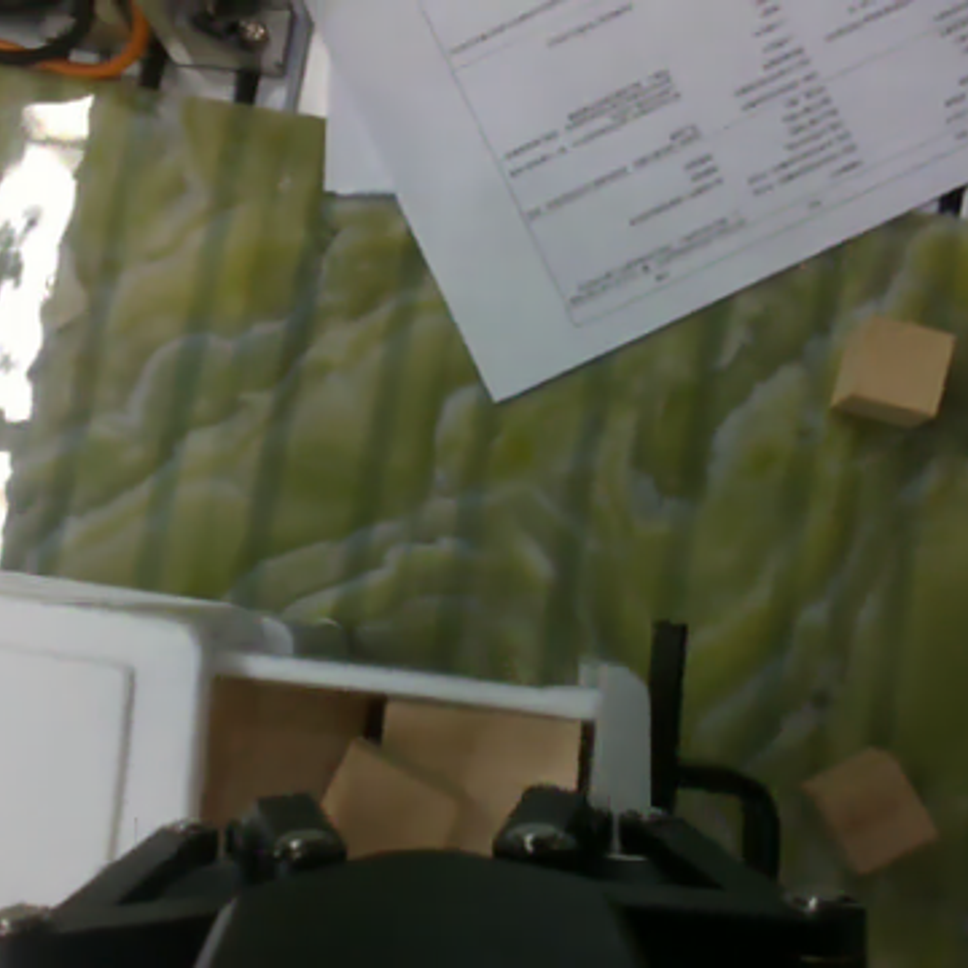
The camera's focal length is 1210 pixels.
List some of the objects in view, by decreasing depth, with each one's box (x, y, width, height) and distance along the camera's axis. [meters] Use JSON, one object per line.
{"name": "white printed paper", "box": [325, 75, 68, 121], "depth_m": 0.477}
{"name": "wooden block", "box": [831, 320, 124, 108], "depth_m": 0.424}
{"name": "wooden block", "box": [801, 750, 137, 124], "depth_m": 0.405}

